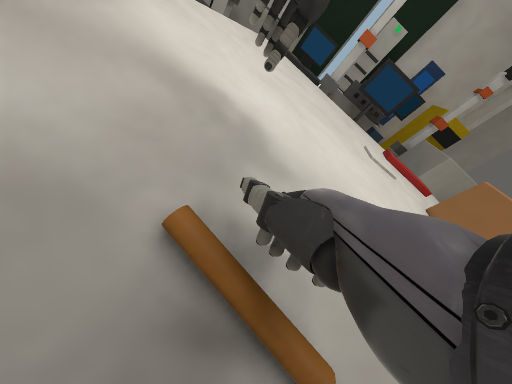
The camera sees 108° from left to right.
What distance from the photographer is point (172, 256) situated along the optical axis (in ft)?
0.554

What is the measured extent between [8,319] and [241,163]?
275 millimetres

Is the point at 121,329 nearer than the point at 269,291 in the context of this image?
Yes

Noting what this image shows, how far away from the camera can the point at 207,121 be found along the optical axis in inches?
13.41

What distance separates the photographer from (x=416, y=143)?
10.490 ft

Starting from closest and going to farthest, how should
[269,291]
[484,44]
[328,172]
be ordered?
[269,291], [328,172], [484,44]

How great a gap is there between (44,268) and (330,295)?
0.291 m

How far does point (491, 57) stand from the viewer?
10.664 ft

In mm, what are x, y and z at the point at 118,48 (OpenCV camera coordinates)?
(-236, -246, 317)

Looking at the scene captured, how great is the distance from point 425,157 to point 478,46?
258.1cm

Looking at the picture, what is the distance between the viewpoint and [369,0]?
325.5cm

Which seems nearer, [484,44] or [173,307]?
[173,307]

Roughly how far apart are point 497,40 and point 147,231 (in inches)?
227.09

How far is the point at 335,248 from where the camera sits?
6.8 centimetres

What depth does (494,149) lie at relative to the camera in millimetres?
3888

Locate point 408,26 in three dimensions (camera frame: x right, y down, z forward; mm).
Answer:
(2708, -2939, 3275)

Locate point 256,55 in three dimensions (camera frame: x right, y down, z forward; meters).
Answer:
(0.003, -0.796, 1.076)

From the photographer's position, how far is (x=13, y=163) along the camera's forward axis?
0.469ft

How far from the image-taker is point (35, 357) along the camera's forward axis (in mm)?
99

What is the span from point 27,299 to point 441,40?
5497 millimetres

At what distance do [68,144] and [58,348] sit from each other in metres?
0.165

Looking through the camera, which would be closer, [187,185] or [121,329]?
[121,329]

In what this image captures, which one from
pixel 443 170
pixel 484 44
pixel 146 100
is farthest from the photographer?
pixel 484 44
